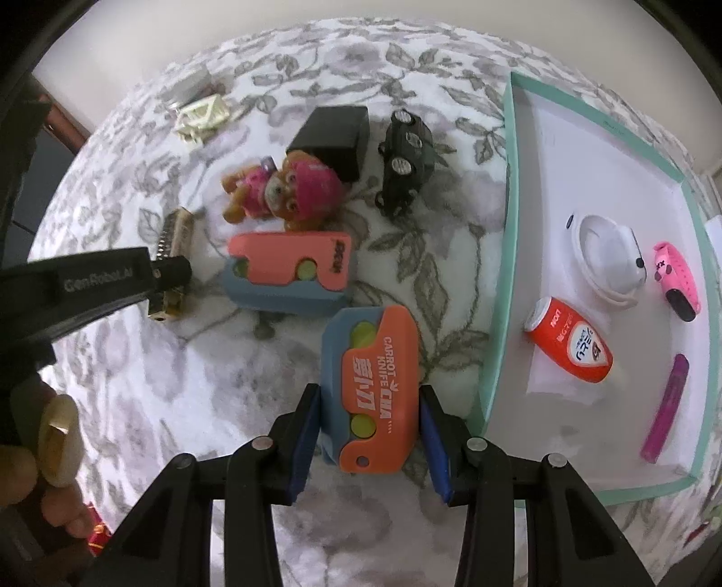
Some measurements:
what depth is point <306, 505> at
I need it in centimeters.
12 cm
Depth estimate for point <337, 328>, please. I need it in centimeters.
11 cm
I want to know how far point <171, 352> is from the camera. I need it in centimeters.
15 cm
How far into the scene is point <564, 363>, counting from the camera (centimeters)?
11 cm
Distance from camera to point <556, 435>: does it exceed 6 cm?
yes
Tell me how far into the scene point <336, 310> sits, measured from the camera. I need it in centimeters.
13 cm
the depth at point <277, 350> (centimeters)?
14 cm
